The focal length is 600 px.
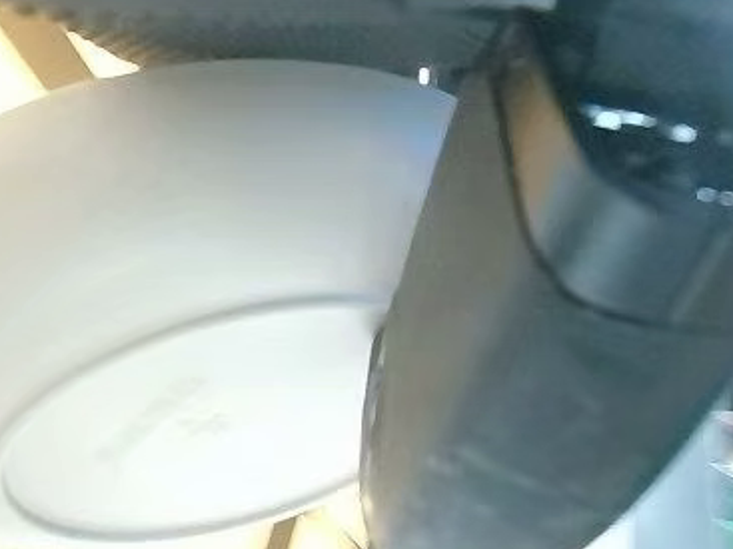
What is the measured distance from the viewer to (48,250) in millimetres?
72

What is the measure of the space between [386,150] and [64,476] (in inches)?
2.82

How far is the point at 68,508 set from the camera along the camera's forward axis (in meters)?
0.10

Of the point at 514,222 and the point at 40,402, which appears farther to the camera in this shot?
the point at 40,402

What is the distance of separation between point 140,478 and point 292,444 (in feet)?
0.09

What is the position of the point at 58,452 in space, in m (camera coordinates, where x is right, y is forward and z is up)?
(-0.046, 0.091, -0.026)

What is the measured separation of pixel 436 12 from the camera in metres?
0.06

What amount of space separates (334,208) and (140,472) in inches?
2.45

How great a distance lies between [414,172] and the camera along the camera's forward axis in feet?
0.27

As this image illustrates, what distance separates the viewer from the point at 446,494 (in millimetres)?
75

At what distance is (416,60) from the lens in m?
0.07

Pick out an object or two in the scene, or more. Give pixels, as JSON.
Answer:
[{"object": "plate", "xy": [98, 316]}]

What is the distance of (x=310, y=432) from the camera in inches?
4.55

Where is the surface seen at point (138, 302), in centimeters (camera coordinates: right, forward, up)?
(-2.8, 7.5, -0.3)

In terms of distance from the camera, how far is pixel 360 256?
8.1 centimetres

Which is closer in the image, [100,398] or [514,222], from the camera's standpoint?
[514,222]
